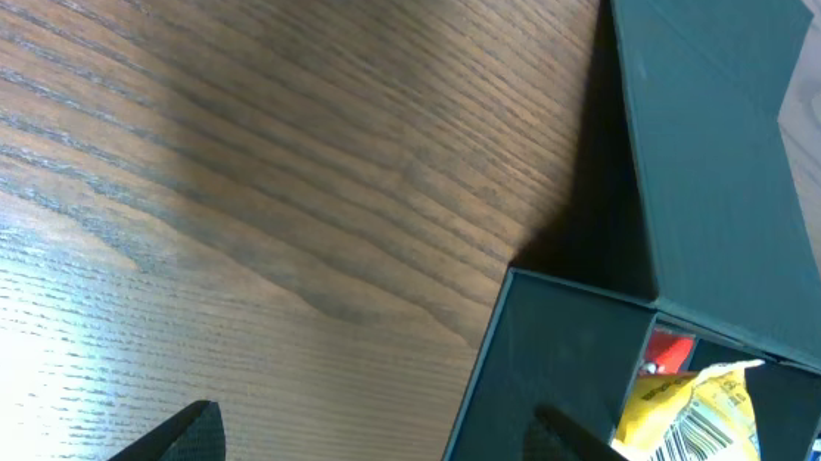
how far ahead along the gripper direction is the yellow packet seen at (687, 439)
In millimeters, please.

83 millimeters

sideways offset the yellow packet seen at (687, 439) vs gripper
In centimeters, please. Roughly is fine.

right by 14 centimeters

